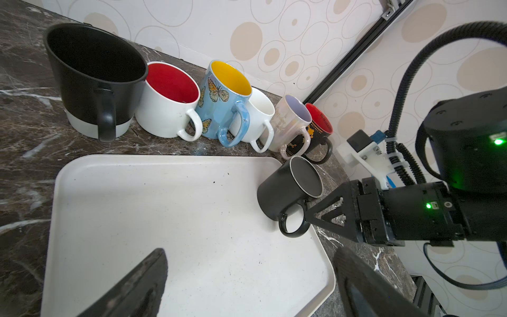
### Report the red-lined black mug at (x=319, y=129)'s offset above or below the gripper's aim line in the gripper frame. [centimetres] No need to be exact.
Move the gripper 5 cm down.

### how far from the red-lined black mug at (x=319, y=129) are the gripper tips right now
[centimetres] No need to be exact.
Estimated at 41 cm.

